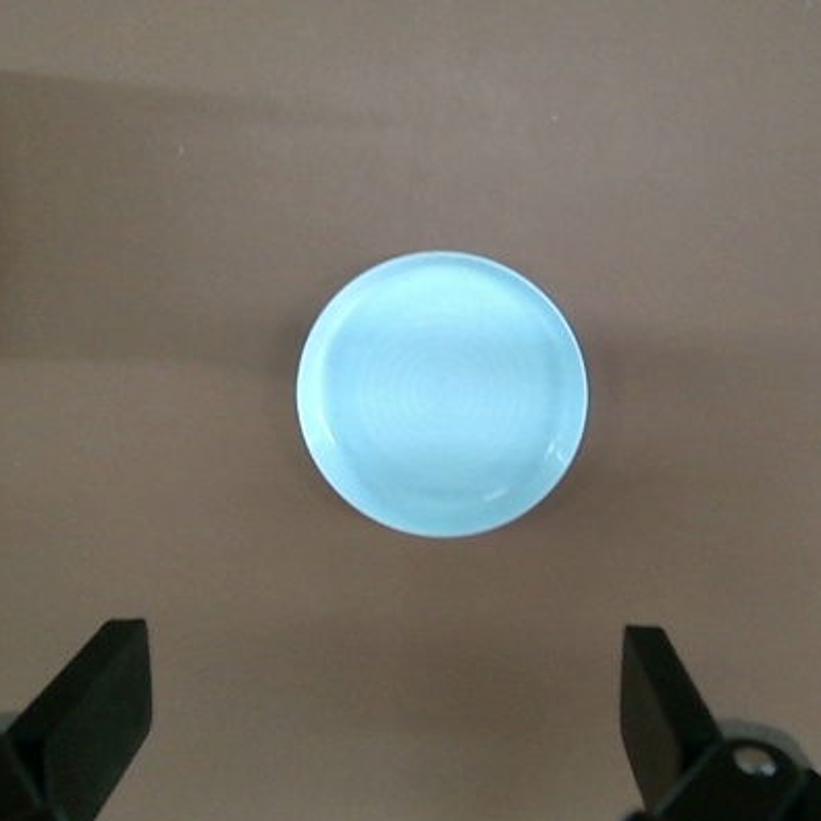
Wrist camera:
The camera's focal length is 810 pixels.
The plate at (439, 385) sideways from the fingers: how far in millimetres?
right by 9 millimeters

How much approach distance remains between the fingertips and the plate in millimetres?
366 millimeters

